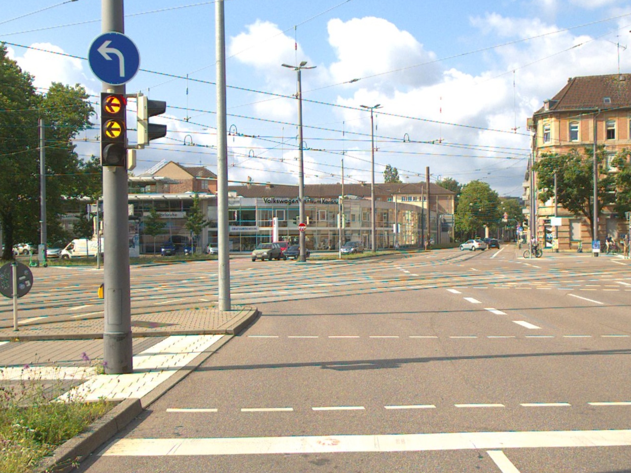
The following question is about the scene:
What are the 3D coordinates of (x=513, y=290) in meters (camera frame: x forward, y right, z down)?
(24.60, 6.15, 1.61)

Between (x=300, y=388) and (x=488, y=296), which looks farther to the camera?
(x=488, y=296)

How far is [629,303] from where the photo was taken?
68.0 ft

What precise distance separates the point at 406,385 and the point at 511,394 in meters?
1.18

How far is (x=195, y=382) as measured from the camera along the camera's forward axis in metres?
8.92

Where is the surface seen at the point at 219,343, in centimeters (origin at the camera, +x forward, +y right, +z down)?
(1217, -147, 156)

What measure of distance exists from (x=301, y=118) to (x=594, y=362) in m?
48.9

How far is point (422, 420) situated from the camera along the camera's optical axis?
23.2 feet

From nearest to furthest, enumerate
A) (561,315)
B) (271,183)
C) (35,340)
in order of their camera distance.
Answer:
1. (35,340)
2. (561,315)
3. (271,183)

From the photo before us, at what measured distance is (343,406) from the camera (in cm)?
755

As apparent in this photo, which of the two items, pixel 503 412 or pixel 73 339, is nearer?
pixel 503 412

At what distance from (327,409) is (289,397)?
2.23 feet

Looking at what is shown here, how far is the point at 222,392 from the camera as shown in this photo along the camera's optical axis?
8.29m

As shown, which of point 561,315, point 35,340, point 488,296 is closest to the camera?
point 35,340

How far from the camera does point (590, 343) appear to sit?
42.0 ft

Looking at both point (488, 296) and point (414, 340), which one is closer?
point (414, 340)

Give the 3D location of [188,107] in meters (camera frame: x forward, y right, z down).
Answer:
(27.03, -4.31, -4.16)

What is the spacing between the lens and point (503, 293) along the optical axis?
2371cm

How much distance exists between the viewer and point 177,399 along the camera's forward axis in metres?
7.88

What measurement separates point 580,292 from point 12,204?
58.9 meters

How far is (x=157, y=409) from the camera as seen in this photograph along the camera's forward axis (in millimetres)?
7436

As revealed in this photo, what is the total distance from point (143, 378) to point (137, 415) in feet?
6.79

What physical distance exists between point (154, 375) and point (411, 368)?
124 inches
